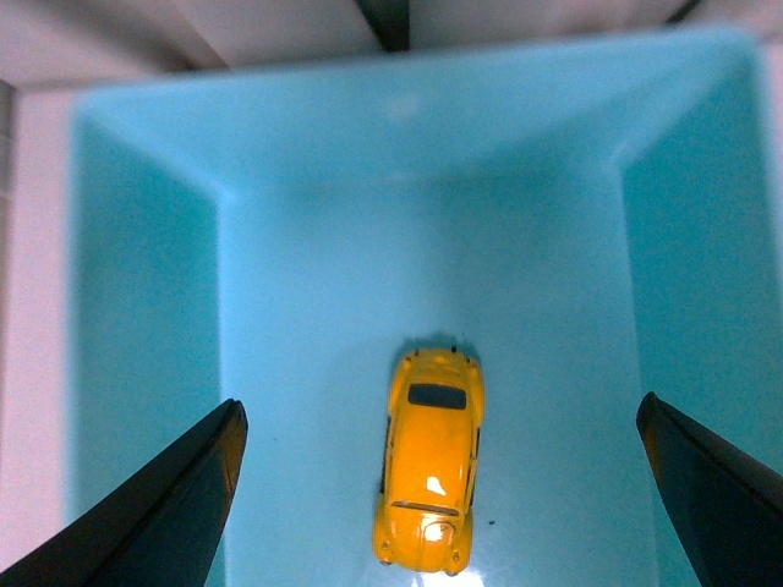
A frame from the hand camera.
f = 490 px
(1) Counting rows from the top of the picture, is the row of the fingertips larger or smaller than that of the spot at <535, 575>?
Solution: The row number is smaller for the fingertips.
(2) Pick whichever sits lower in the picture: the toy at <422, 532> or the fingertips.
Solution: In the picture, the toy at <422, 532> appears lower than the fingertips.
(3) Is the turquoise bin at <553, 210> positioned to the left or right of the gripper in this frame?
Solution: right
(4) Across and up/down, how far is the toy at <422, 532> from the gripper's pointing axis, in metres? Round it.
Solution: Go 0.01 m right and 0.13 m down.
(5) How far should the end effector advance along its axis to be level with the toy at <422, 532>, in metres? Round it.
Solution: 0.06 m ahead.
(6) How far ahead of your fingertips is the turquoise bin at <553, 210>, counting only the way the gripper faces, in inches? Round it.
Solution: Approx. 7 in.
